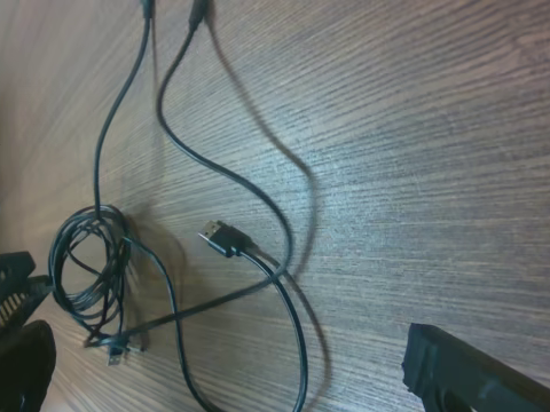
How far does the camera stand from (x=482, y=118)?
0.424 feet

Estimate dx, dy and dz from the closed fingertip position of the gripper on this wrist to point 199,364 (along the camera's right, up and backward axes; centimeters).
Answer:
(-4.2, -7.6, -15.9)

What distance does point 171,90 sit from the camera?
25.8 centimetres

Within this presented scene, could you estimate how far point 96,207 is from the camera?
1.137ft

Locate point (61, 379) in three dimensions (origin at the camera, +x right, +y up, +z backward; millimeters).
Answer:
(-309, -251, -504)

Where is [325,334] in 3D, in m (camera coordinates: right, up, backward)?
(0.023, -0.061, -0.178)

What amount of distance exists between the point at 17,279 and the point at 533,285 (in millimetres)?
289

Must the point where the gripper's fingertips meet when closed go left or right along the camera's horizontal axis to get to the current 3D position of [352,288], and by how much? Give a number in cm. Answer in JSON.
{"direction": "right", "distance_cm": 4.4}

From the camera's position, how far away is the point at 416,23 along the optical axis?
14.1 cm

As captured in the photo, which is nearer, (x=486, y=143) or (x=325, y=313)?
(x=486, y=143)

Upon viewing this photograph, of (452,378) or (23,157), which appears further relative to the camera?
(23,157)

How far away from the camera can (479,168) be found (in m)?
0.13

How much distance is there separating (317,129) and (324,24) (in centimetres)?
4.6

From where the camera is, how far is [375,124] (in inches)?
6.10

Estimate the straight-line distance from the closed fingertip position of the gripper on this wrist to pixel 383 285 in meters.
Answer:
0.08

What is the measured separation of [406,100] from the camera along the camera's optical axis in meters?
0.15

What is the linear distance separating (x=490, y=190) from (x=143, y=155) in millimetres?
243

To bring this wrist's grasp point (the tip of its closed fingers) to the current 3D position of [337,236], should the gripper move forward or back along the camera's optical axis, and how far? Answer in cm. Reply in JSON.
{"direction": "forward", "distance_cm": 7.6}

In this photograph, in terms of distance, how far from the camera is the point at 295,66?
18.1 centimetres

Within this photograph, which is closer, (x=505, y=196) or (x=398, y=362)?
(x=505, y=196)

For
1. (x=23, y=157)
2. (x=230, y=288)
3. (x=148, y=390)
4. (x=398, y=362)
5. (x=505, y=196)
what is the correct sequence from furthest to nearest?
1. (x=23, y=157)
2. (x=148, y=390)
3. (x=230, y=288)
4. (x=398, y=362)
5. (x=505, y=196)

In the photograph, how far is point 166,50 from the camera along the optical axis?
0.852 ft

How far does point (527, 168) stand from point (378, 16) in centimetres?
7.9

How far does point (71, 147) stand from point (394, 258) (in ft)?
1.30

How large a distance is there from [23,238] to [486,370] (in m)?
0.74

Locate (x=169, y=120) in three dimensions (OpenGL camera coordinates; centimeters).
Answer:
(-7.7, 6.2, -26.3)

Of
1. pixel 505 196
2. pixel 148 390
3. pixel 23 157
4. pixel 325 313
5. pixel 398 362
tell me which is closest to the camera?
pixel 505 196
